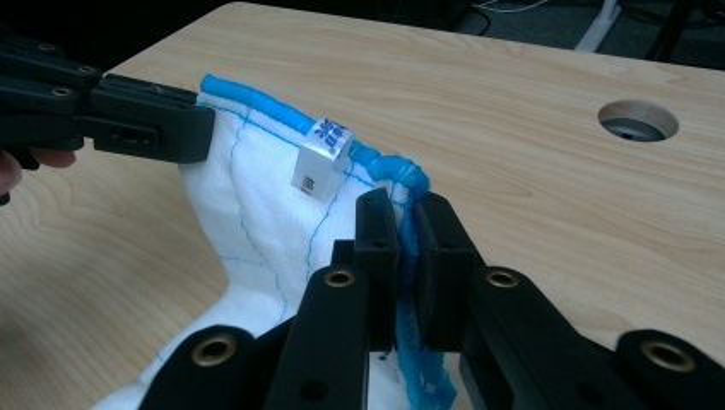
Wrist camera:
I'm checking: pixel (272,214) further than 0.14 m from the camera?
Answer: no
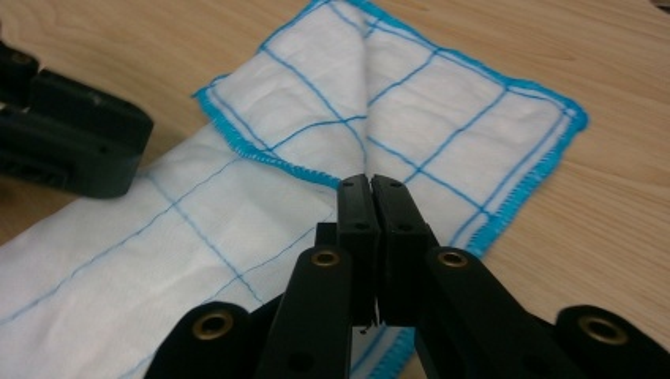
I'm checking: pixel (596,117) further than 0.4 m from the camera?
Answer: no
